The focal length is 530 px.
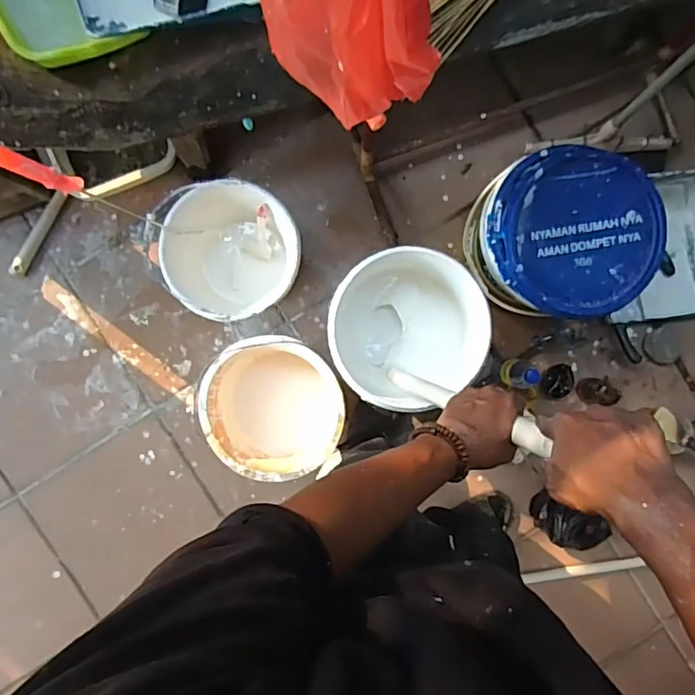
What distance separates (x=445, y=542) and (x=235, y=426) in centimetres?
70.5

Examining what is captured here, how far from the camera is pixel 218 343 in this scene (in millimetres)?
1332

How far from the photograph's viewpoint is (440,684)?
231 millimetres

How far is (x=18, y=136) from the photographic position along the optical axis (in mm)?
985

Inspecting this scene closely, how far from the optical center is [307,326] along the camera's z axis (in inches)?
51.88

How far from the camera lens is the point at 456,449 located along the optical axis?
526mm

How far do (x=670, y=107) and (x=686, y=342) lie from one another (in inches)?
23.18

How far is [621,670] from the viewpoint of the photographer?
46.97 inches

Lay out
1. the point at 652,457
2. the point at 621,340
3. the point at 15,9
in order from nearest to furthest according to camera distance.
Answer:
1. the point at 652,457
2. the point at 15,9
3. the point at 621,340

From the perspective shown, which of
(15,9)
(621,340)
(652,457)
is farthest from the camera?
(621,340)

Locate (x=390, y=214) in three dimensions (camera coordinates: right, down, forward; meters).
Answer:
(0.109, -0.328, 1.314)

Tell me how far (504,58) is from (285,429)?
105.9 cm

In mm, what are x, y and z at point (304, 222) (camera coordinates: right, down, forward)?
(-103, -301, 1293)

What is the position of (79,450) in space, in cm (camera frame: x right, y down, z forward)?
(-65.4, 25.4, 132.2)

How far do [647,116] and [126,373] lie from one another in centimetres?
141.6

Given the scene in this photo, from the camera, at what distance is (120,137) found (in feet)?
3.372

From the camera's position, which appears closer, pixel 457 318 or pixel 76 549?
pixel 457 318

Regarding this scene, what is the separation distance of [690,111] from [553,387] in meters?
0.768

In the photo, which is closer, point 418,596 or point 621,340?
point 418,596

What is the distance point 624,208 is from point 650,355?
0.485 m

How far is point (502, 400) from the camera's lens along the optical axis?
58.0cm

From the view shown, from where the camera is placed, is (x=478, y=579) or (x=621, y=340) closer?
(x=478, y=579)

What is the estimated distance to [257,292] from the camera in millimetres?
1329
